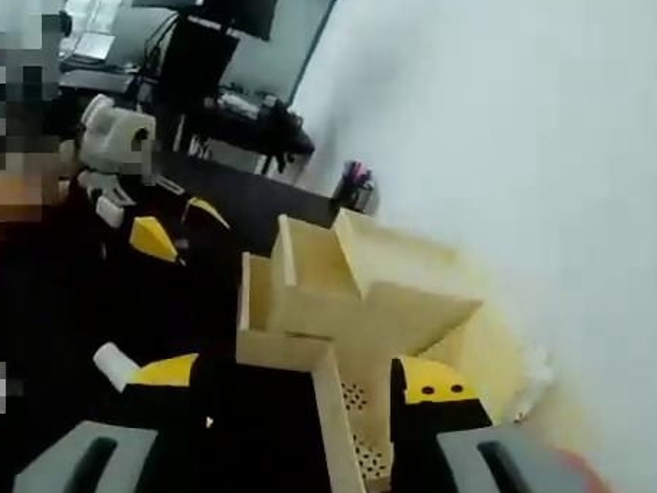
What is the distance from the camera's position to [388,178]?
2.479ft

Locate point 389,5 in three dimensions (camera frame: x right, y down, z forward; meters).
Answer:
(0.285, -0.994, 0.969)

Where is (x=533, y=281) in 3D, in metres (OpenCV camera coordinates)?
(0.266, 0.051, 0.330)

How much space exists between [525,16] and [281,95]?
2293mm

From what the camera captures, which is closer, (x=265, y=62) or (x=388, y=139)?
(x=388, y=139)

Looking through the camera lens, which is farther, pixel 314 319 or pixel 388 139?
pixel 388 139

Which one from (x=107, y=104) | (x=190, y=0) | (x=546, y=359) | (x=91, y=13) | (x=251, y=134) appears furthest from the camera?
(x=91, y=13)

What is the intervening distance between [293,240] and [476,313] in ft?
0.710

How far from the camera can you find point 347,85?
1.199m

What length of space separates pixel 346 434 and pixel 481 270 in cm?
31.5

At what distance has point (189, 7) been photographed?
468mm

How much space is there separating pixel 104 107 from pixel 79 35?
100.13 inches

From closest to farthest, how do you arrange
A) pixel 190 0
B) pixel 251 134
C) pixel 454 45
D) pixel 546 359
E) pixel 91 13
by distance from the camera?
1. pixel 546 359
2. pixel 190 0
3. pixel 454 45
4. pixel 251 134
5. pixel 91 13

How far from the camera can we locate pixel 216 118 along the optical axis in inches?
47.64

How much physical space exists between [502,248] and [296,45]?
2453 millimetres

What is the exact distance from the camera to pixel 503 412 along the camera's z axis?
0.215m

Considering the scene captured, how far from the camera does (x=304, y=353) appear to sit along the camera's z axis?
0.301 metres

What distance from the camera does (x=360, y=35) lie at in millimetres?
1199

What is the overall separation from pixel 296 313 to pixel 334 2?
2641 mm

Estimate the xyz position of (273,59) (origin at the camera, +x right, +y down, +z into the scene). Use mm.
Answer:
(-436, -1540, 2166)

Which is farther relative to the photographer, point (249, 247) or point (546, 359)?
point (249, 247)

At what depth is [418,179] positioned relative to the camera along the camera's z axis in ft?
2.079

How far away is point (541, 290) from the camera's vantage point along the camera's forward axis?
0.317 m
